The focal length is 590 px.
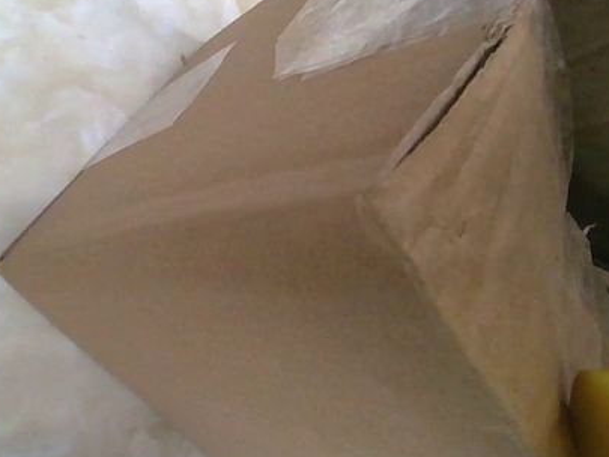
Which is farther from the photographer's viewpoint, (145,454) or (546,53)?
(145,454)

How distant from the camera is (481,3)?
97 mm

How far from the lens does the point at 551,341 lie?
9.7 cm

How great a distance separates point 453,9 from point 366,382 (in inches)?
2.51

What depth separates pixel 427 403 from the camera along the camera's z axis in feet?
0.293

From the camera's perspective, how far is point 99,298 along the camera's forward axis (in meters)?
0.144

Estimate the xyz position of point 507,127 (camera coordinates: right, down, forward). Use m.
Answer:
(0.031, -0.016, 0.091)

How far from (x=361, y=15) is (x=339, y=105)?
0.039 metres

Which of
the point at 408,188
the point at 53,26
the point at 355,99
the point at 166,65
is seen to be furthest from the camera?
the point at 166,65

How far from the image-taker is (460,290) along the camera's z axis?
0.077 m

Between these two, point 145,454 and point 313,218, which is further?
point 145,454

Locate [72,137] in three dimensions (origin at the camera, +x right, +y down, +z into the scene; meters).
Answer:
(-0.085, -0.033, 0.210)

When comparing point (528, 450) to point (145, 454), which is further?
point (145, 454)

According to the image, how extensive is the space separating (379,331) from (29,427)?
0.153 m

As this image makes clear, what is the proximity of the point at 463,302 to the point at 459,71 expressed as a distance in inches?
1.25

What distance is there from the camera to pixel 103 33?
22.3 centimetres

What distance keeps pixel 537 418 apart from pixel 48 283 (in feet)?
0.422

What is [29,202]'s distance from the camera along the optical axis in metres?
0.196

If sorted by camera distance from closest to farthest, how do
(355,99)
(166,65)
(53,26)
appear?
1. (355,99)
2. (53,26)
3. (166,65)

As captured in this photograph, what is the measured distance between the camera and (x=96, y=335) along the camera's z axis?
17.3 centimetres

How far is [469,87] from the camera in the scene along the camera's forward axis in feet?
0.272

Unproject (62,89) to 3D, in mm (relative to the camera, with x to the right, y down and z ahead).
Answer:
(-89, -51, 209)
